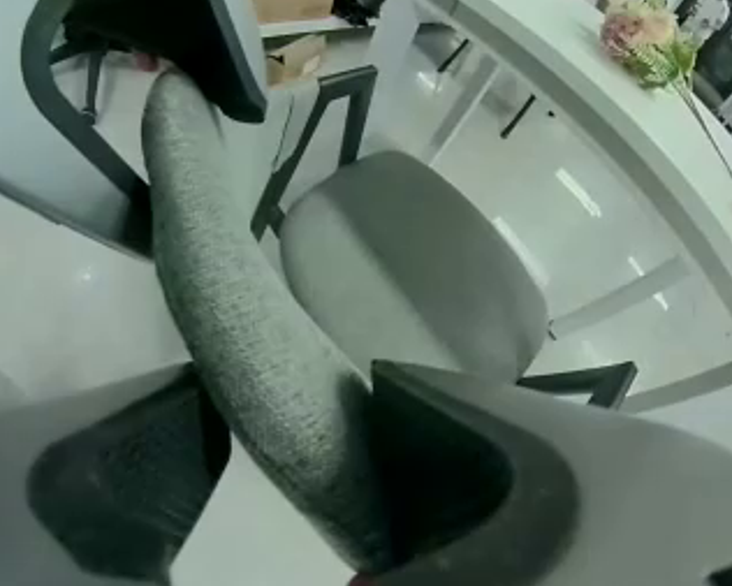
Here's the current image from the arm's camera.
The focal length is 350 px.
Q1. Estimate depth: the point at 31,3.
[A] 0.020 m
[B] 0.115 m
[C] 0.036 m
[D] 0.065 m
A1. C

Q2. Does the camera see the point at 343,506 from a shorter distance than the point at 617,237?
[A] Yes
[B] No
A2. A

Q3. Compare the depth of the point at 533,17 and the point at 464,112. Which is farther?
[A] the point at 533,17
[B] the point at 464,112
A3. B

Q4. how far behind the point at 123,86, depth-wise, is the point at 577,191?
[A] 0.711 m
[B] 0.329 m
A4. A

